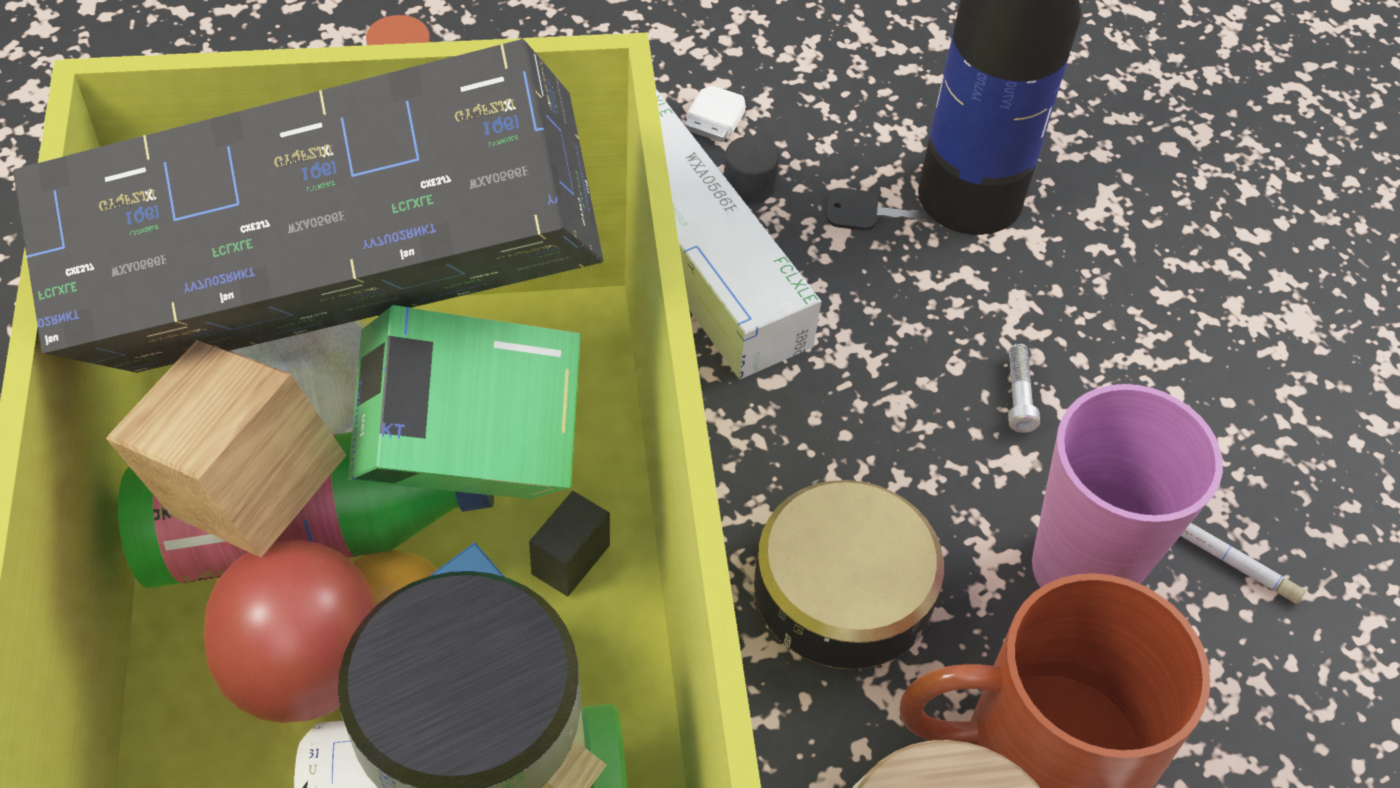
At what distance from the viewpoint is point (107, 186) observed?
2.032ft

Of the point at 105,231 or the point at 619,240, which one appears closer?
the point at 105,231

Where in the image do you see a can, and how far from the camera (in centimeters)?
(461, 686), 57.3 centimeters

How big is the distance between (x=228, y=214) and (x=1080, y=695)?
424mm

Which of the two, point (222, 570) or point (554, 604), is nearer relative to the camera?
point (222, 570)

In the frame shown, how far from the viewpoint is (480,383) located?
0.65 meters

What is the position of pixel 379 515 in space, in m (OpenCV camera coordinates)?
(-0.135, 0.051, 0.686)

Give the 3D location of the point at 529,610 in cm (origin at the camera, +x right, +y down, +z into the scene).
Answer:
(-6.2, 7.8, 59.0)

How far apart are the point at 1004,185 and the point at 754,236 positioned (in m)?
0.14

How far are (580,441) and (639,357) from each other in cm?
5.1

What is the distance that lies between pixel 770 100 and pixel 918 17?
122 mm

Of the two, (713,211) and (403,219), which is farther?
(713,211)

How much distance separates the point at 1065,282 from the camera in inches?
34.95

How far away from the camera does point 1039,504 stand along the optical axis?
802mm

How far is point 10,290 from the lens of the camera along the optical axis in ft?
2.79

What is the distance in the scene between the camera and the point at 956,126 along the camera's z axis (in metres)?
0.85

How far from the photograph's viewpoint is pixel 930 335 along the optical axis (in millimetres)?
861

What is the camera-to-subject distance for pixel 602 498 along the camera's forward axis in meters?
0.79
